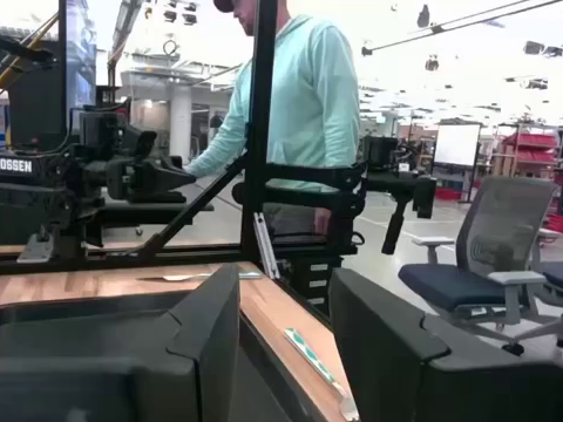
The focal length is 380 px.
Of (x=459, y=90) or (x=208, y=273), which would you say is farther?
(x=459, y=90)

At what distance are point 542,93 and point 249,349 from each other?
256.95 inches

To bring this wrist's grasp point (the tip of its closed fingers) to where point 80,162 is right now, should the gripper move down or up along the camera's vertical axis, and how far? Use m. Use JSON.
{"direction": "up", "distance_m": 0.105}

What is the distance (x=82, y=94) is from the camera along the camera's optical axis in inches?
45.38

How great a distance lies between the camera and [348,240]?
95.1 centimetres

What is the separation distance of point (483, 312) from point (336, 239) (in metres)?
1.480

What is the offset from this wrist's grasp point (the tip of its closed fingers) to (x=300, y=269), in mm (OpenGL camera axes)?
(43, -117, -798)

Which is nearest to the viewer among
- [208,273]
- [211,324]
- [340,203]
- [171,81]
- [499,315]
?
[211,324]

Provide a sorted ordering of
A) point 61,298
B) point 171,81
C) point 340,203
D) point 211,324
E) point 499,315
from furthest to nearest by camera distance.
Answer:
point 171,81
point 499,315
point 340,203
point 61,298
point 211,324

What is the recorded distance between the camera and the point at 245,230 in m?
0.850

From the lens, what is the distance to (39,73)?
1.242 m

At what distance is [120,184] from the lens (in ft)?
1.898

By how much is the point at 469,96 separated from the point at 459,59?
0.544 m

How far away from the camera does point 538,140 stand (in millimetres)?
5542

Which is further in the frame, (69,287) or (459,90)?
(459,90)

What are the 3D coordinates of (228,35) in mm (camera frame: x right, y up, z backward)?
(-759, 2473, -5324)

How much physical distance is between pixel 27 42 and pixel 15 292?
35.44 inches

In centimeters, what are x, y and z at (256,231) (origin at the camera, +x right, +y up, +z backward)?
(-5.7, -4.5, -83.1)

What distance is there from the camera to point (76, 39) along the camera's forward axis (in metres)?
1.052

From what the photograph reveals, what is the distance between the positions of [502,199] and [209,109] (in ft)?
13.577

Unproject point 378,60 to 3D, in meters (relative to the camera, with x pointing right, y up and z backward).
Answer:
(1.357, 2.133, -5.508)

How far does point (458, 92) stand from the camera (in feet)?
18.369

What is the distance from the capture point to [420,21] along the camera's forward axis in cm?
534.1

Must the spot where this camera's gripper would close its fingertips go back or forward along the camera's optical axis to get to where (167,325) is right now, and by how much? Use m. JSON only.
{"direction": "back", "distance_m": 0.042}

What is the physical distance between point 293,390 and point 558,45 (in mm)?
6671

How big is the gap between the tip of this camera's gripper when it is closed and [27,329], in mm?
514

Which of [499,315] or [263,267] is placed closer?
[263,267]
